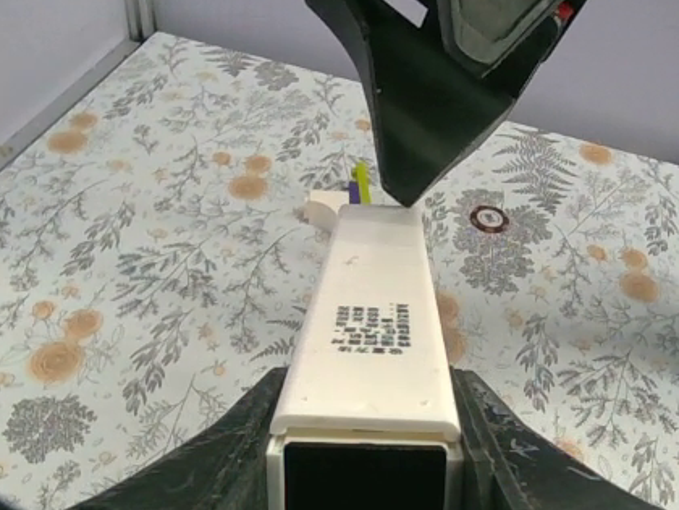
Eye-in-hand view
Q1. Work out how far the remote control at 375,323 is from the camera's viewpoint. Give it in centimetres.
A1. 13.8 centimetres.

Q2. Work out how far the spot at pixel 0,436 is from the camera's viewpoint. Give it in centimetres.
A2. 51.4 centimetres.

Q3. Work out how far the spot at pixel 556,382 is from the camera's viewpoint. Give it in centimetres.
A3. 57.7 centimetres.

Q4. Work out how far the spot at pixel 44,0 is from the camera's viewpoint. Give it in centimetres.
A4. 78.2 centimetres.

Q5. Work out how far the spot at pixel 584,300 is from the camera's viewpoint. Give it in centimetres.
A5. 64.8 centimetres.

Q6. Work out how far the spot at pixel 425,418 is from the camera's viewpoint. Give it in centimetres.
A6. 10.2 centimetres.

